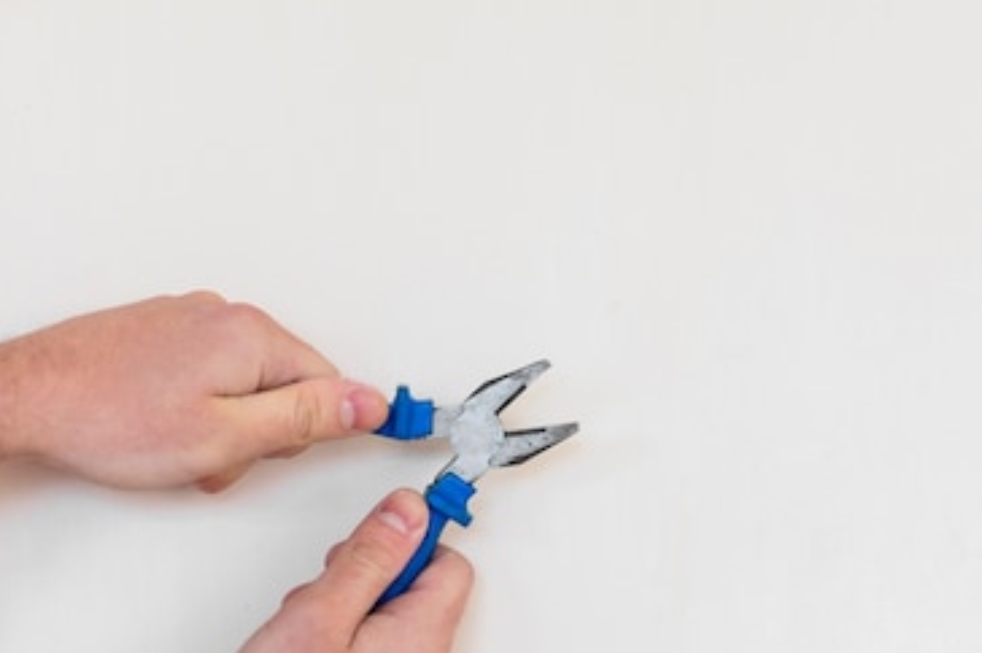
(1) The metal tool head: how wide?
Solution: 3.7 cm
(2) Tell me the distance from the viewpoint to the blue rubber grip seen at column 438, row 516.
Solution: 104.1 cm
